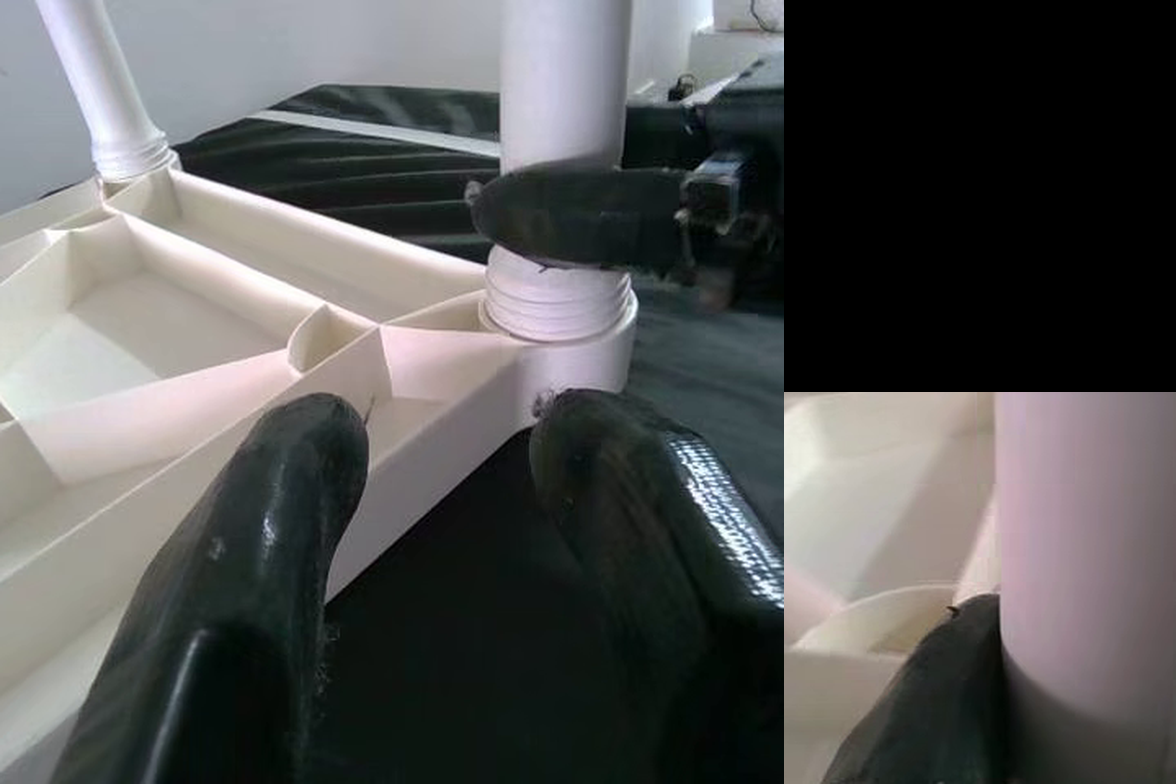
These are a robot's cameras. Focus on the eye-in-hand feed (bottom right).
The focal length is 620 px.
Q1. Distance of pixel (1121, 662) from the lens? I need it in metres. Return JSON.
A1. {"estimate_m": 0.060}

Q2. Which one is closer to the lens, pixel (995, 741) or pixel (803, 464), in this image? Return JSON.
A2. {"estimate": "pixel (995, 741)"}

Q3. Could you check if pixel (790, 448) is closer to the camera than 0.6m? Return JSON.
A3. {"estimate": true}

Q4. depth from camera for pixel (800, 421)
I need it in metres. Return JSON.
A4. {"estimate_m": 0.280}

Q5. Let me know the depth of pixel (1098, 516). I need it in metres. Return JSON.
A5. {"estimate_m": 0.054}

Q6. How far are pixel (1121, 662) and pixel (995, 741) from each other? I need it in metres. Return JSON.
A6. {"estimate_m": 0.020}

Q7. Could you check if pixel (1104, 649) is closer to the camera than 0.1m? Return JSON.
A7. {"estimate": true}

